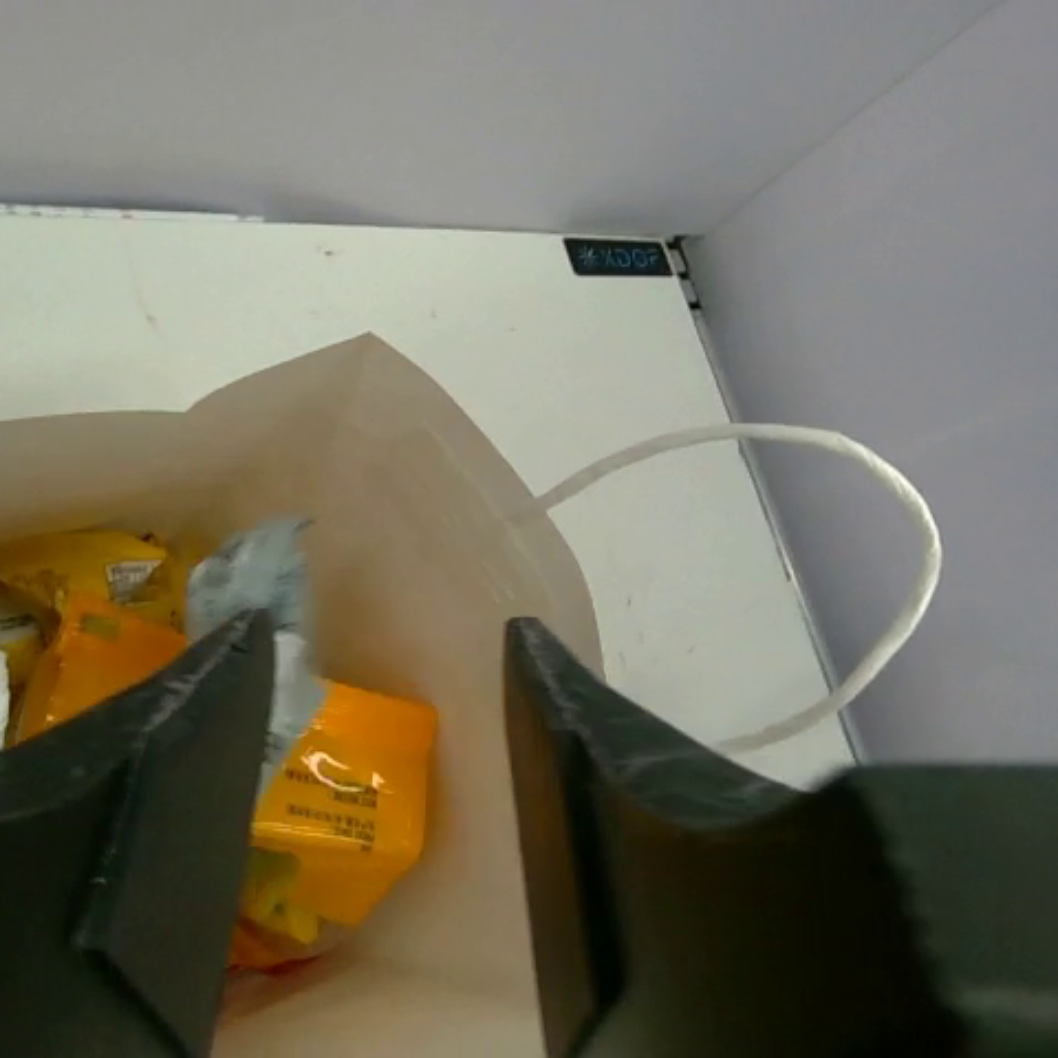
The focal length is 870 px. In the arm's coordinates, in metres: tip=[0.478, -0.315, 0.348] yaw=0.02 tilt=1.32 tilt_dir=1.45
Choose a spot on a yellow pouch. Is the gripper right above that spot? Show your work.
Yellow pouch: at (102, 563)
Where the gripper would land: (92, 802)
Gap right in the image ~ -0.027 m
Gap up in the image ~ 0.070 m
Image right, in the arm's axes = (cos(yaw), sin(yaw)) = (cos(0.02), sin(0.02)) = (1.000, 0.020)
Image up, in the arm's axes = (-sin(yaw), cos(yaw)) = (-0.020, 1.000)
Move = gap right * image right + gap up * image up = -0.027 * (1.000, 0.020) + 0.070 * (-0.020, 1.000) = (-0.028, 0.069) m
Goal = tip + move = (0.478, -0.315) + (-0.028, 0.069) = (0.450, -0.246) m
Length of the move = sqrt((-0.028)**2 + 0.069**2) = 0.074 m
Lined up (within 0.02 m)? 0.074 >= 0.02, so no
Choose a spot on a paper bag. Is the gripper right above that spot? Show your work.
Paper bag: at (428, 552)
Where the gripper would land: (92, 802)
Gap right in the image ~ 0.063 m
Gap up in the image ~ 0.063 m
Image right, in the arm's axes = (cos(yaw), sin(yaw)) = (cos(0.02), sin(0.02)) = (1.000, 0.020)
Image up, in the arm's axes = (-sin(yaw), cos(yaw)) = (-0.020, 1.000)
Move = gap right * image right + gap up * image up = 0.063 * (1.000, 0.020) + 0.063 * (-0.020, 1.000) = (0.062, 0.064) m
Goal = tip + move = (0.478, -0.315) + (0.062, 0.064) = (0.540, -0.251) m
Length of the move = sqrt(0.062**2 + 0.064**2) = 0.089 m
Lined up (within 0.02 m)? 0.089 >= 0.02, so no
